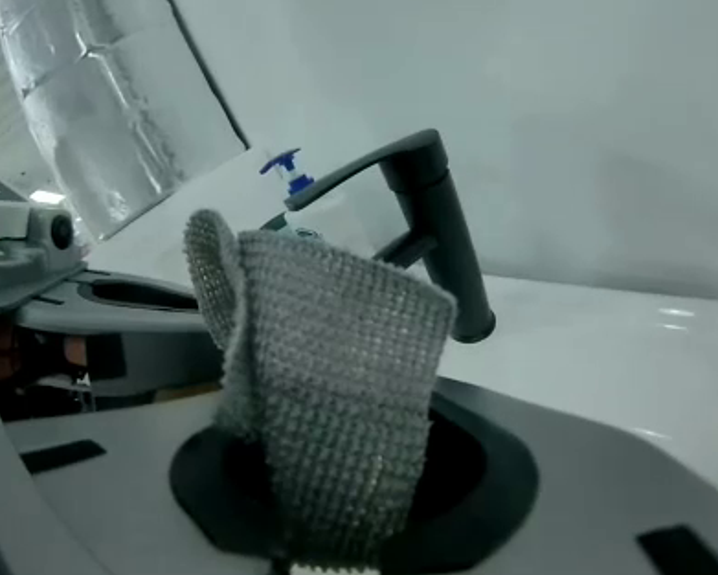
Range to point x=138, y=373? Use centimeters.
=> 9.5cm.
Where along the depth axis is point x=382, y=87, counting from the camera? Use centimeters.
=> It's roughly 23.4cm from the lens.
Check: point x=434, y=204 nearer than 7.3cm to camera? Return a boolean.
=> false
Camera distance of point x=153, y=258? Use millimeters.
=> 417mm or so.
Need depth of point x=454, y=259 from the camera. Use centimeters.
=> About 19.6cm from the camera.
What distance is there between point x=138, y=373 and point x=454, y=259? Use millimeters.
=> Straight line: 195mm.
